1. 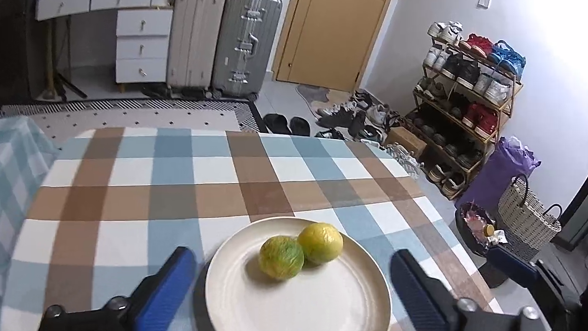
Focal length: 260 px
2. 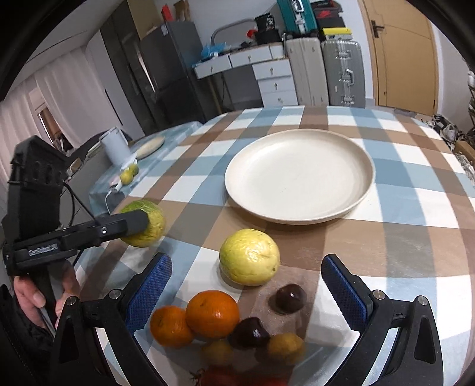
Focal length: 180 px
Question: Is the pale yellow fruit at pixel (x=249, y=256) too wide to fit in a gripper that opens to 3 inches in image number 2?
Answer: No.

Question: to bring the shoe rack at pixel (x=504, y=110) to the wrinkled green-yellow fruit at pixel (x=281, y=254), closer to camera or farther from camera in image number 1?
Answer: Closer.

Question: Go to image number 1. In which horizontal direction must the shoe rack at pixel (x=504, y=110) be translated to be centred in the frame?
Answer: Left.

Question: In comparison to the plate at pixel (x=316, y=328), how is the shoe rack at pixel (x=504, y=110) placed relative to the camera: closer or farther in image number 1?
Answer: Farther.

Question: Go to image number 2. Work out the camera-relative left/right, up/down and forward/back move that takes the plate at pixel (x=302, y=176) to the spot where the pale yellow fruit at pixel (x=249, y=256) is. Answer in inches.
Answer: 2.9 inches left, then 3.0 inches down, then 4.1 inches back.

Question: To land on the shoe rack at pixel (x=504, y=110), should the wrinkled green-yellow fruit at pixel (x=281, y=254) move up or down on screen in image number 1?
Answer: Up.

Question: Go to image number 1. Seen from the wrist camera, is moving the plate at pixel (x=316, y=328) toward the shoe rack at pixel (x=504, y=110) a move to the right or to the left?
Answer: Right.

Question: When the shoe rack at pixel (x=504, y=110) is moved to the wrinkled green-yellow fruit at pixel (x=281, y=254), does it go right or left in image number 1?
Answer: Left.

